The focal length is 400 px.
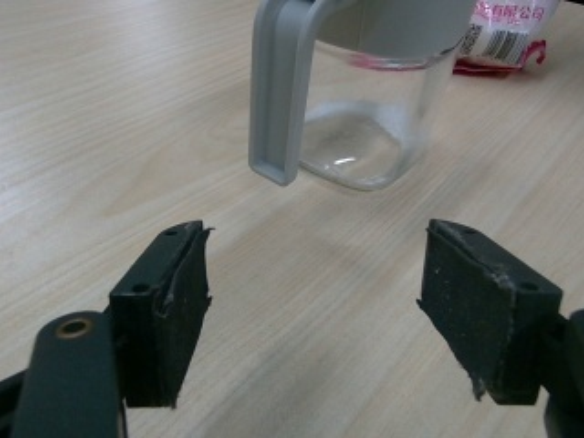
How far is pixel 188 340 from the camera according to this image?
0.08 metres

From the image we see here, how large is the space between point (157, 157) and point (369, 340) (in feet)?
0.47

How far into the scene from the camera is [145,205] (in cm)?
18.4

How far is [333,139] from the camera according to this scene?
22.2cm

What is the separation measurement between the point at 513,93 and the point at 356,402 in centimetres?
25.3

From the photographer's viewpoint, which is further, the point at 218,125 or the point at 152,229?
the point at 218,125

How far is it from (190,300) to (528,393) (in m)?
0.07

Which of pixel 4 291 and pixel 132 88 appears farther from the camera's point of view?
pixel 132 88

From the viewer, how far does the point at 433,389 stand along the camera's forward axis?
130 millimetres

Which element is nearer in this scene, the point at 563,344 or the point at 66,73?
the point at 563,344

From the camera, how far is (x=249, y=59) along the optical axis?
0.30 metres

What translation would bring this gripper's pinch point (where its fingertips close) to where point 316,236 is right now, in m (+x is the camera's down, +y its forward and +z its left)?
(0.000, 0.062, -0.003)

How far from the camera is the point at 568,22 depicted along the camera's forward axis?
0.40m

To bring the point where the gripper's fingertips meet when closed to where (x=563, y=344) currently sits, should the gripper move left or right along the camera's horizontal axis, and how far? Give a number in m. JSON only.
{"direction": "right", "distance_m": 0.038}

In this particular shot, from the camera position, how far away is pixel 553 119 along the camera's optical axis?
0.26 m

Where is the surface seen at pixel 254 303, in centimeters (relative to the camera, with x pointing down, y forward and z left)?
(3.2, 14.9, 1.4)

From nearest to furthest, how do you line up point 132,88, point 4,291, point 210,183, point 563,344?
point 563,344, point 4,291, point 210,183, point 132,88

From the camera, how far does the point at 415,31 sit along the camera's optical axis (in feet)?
0.46

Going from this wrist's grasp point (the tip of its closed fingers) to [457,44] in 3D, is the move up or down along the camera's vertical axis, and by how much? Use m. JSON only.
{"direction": "up", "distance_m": 0.078}

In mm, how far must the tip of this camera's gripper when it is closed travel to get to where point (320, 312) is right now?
44

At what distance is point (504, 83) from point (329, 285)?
23.3 cm

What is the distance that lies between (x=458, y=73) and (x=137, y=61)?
0.24 meters

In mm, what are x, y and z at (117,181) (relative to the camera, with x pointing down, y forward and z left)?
(-19, 195, 87)

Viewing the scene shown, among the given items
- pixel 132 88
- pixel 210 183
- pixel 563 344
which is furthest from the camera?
pixel 132 88

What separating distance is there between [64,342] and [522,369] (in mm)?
79

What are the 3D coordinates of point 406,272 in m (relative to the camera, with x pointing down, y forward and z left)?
(0.022, 0.163, -0.047)

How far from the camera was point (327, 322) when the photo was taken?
14.5 centimetres
